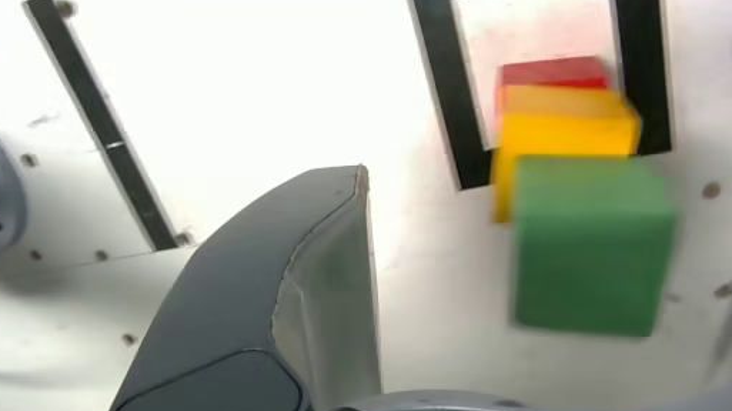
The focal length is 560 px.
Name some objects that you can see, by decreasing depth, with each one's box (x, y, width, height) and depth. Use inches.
red cube: [495, 57, 113, 61], 8.5 in
yellow cube: [492, 86, 149, 137], 6.8 in

